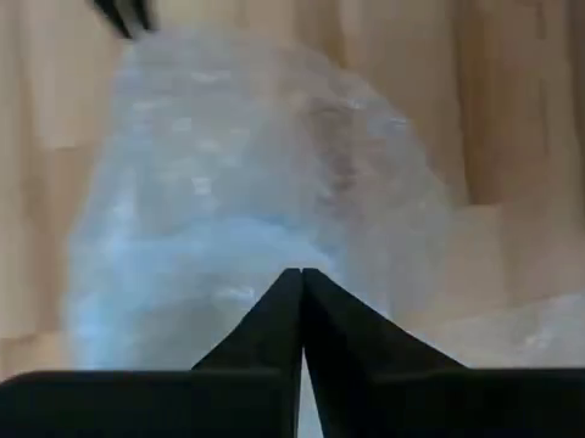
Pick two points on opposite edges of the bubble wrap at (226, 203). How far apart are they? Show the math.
Physical span ~ 20.5 cm
Edge pixels: (89, 196), (447, 215)
Span in pixels = sqrt((447 - 89)**2 + (215 - 196)**2) = 359 px
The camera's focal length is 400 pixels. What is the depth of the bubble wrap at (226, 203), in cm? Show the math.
Depth = focal length * physical span / span in pixels = 400 * 20.5 / 359 = 22.8 cm
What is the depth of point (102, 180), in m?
0.21
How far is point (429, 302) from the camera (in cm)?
23.5
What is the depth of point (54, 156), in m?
0.21
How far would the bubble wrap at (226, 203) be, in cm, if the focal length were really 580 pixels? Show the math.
Depth = focal length * physical span / span in pixels = 580 * 20.5 / 359 = 33.1 cm
